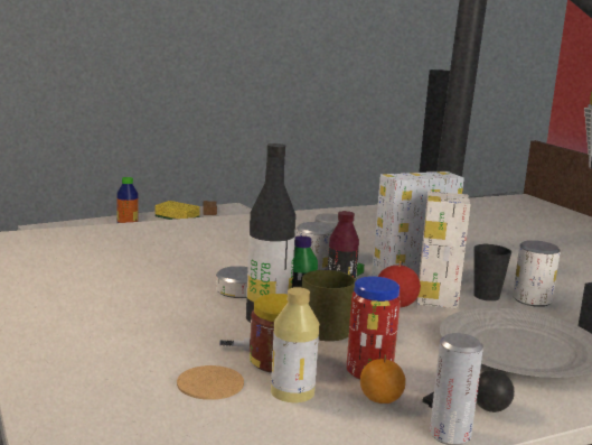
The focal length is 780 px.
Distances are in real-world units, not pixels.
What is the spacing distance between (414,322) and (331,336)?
17.8 cm

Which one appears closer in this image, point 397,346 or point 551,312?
point 397,346

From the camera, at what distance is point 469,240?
73.00 inches

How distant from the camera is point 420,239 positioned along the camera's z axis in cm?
151.1

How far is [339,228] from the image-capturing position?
1411 millimetres

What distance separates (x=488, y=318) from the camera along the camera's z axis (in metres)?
1.361

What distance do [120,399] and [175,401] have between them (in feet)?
0.241

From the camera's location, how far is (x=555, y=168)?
7.362 ft

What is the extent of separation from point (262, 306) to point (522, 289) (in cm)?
57.6

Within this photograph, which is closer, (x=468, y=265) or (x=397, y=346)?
(x=397, y=346)

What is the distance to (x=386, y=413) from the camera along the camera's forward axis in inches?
41.37

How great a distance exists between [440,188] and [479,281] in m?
0.192

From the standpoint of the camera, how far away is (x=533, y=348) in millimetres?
1270

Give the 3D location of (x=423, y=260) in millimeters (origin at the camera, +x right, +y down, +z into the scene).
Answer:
(232, 69, 1413)

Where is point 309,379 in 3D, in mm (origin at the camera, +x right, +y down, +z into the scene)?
(18, 214, 1063)

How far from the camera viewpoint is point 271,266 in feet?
4.178

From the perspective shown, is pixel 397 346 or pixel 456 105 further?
pixel 456 105

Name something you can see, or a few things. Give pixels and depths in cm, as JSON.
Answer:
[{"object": "can", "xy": [232, 281], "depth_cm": 140.8}, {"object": "bottle", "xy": [344, 246], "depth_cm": 140.5}]
